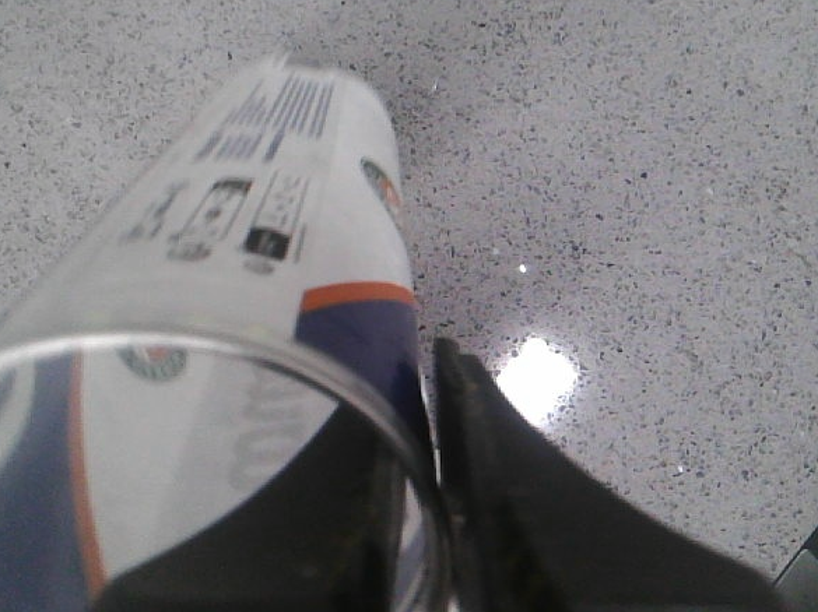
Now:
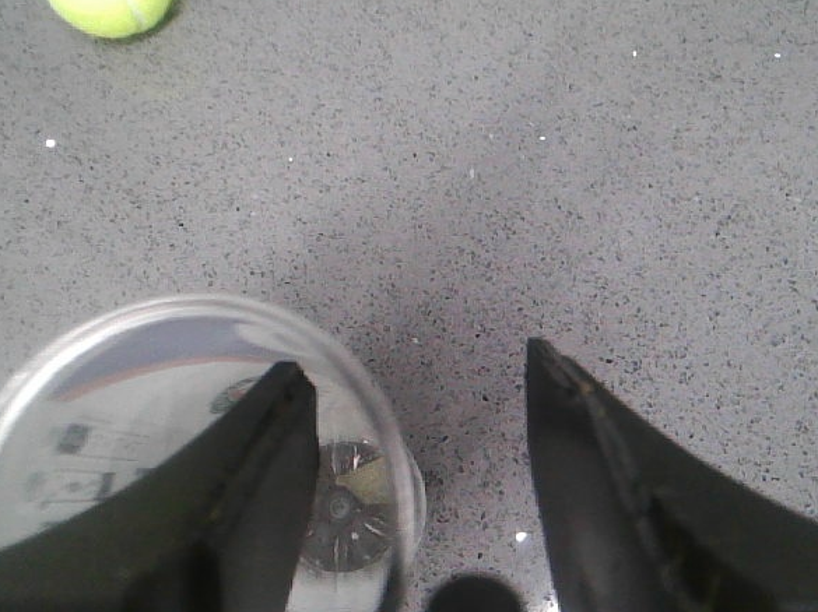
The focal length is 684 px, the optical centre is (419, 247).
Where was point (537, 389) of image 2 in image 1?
on the gripper
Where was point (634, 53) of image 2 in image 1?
out of view
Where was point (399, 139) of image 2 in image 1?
out of view
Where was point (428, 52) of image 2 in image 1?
out of view
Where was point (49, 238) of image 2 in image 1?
out of view
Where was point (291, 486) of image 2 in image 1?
on the gripper
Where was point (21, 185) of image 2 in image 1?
out of view
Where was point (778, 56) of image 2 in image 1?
out of view
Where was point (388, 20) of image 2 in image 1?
out of view
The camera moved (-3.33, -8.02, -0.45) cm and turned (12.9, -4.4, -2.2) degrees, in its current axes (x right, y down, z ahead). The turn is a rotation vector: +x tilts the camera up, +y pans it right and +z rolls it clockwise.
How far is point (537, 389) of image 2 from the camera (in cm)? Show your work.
In image 1: it moves with the camera, so can't triangulate
Depth ≈ 12.0 cm
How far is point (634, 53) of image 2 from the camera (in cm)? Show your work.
In image 1: out of view, so can't triangulate
Depth ≈ 37.8 cm
